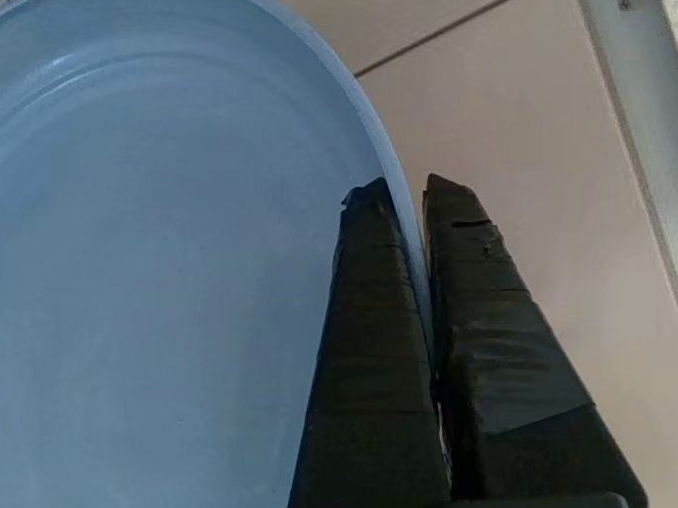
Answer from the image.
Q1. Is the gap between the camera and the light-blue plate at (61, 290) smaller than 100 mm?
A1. nope

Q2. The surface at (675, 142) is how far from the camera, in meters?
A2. Depth: 0.276 m.

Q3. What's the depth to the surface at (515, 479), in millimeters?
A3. Around 70 mm.

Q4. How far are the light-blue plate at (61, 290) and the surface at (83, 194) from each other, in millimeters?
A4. Roughly 33 mm.

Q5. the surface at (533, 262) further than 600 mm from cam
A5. nope

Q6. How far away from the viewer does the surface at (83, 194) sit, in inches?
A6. It's 8.1 in away.

